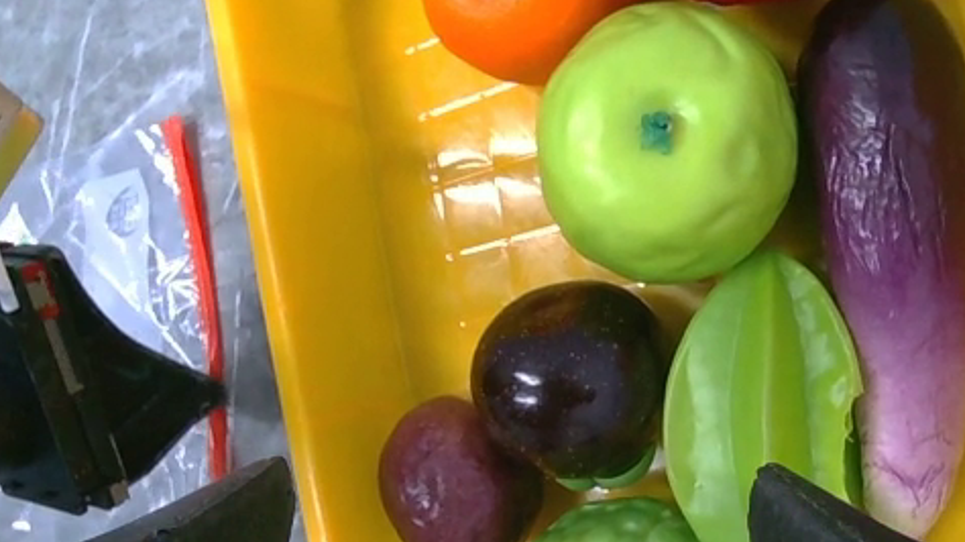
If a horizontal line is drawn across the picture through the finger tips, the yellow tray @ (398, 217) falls above it.
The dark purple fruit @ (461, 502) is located 12.4 cm from the end effector's fingertips.
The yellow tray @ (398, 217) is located 20.5 cm from the end effector's fingertips.
